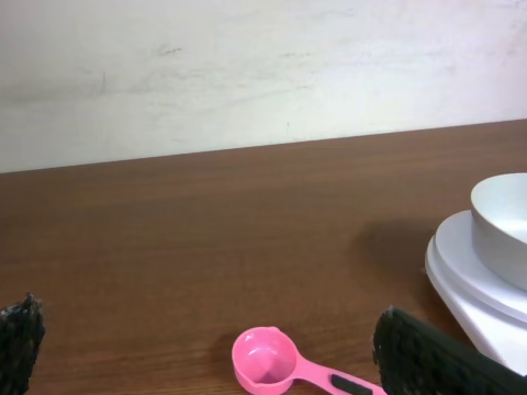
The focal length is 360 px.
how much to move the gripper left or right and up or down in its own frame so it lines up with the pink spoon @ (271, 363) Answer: right: 42 mm; down: 150 mm
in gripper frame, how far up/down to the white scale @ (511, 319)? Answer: down: 114 mm
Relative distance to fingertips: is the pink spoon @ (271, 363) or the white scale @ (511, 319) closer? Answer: the pink spoon
